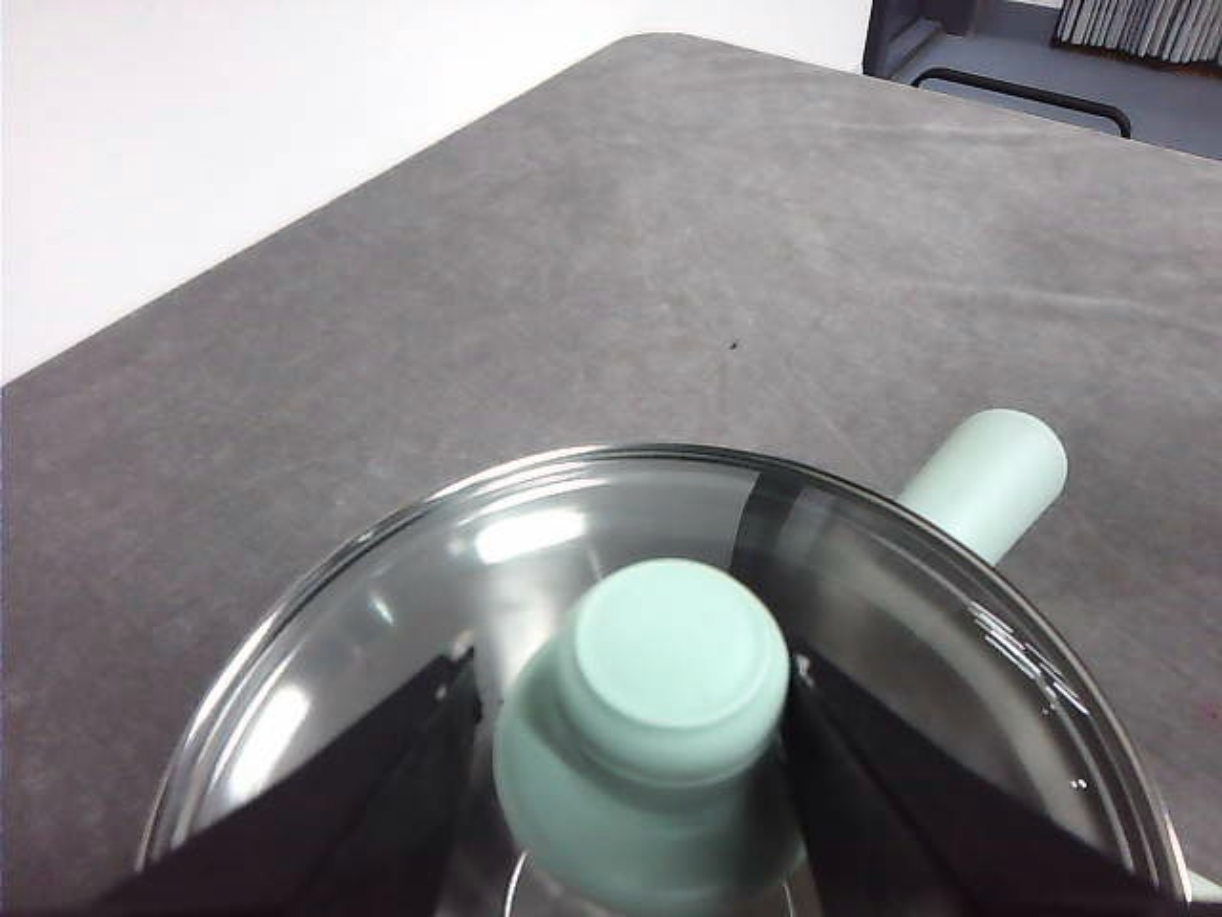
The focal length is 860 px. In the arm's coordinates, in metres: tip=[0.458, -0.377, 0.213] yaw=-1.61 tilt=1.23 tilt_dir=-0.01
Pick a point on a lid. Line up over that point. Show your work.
Lid: pixel (485, 564)
Going straight down, the gripper lands at: (632, 667)
Gap right in the picture ≈ -0.035 m
Gap up in the picture ≈ 0.059 m
Picture right, in the arm's axes = (cos(yaw), sin(yaw)) = (cos(-1.61), sin(-1.61)) = (-0.039, -0.999)
Picture up, in the arm's axes = (-sin(yaw), cos(yaw)) = (0.999, -0.039)
Move = gap right × picture right + gap up × picture up = -0.035 × (-0.039, -0.999) + 0.059 × (0.999, -0.039) = (0.060, 0.033) m
New position = tip + move = (0.458, -0.377) + (0.060, 0.033) = (0.518, -0.344) m
Distance to move = √(0.060² + 0.033²) = 0.068 m
Lined up before moving (within 0.02 m)? 0.068 ≥ 0.02, so no
